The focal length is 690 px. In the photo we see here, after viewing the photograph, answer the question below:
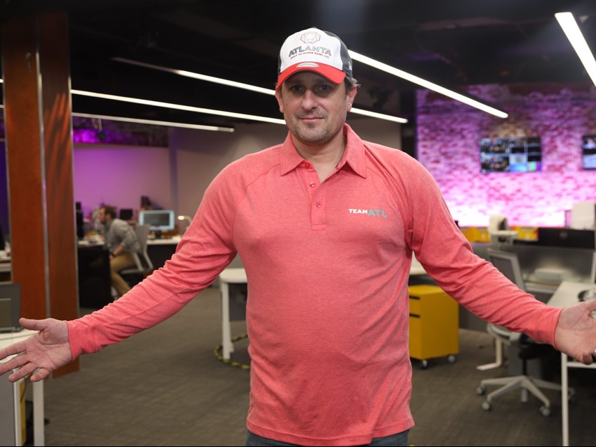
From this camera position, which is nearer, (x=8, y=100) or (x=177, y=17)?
(x=8, y=100)

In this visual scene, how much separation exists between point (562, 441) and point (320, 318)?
3159 millimetres

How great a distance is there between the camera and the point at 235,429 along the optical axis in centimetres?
451

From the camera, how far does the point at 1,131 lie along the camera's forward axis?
12.6 metres

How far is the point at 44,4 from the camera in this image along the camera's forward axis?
5131 mm

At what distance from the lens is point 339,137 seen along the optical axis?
1.77 m

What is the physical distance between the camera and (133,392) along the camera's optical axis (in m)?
5.47

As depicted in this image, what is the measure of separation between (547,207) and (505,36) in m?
4.29

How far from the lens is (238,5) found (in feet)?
25.0

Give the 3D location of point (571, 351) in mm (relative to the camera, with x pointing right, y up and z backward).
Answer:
(620, -291, -1542)

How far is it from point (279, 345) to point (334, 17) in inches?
220

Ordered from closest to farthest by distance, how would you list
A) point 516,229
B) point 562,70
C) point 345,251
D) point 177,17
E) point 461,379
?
1. point 345,251
2. point 461,379
3. point 177,17
4. point 562,70
5. point 516,229

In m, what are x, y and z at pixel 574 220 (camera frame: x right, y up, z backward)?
(3.95, 0.04, -9.75)

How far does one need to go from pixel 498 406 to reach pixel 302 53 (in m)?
3.90

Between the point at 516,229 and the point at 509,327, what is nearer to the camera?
the point at 509,327

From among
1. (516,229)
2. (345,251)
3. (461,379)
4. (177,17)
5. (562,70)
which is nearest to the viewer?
(345,251)

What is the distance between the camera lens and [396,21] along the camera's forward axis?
670 centimetres

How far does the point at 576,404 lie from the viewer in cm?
486

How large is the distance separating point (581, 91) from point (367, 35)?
19.2 feet

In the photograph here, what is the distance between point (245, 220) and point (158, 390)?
4163mm

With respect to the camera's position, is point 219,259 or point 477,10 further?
point 477,10

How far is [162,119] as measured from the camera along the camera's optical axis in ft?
40.8

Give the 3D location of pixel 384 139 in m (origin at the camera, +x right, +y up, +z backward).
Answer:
(1.70, 1.66, -13.56)
